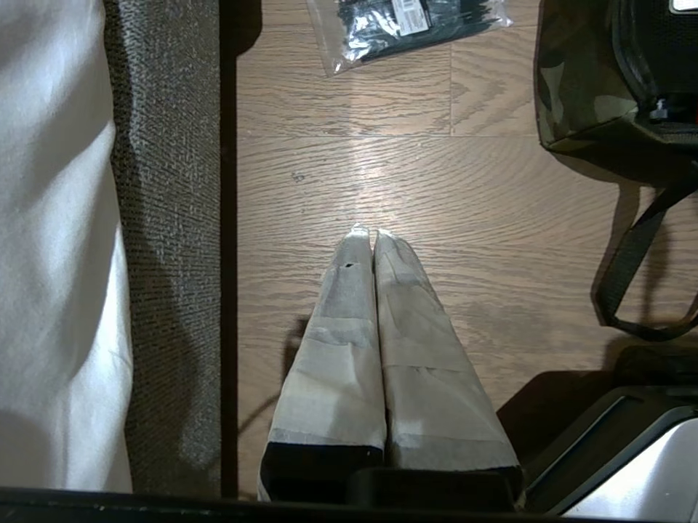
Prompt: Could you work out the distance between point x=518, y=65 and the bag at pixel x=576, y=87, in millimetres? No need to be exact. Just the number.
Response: 112

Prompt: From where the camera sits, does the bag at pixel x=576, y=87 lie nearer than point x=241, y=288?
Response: yep

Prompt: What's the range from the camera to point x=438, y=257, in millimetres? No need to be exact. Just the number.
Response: 580

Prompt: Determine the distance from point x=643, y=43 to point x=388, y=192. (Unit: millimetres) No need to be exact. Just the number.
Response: 280

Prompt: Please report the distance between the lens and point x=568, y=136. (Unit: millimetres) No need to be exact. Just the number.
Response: 523

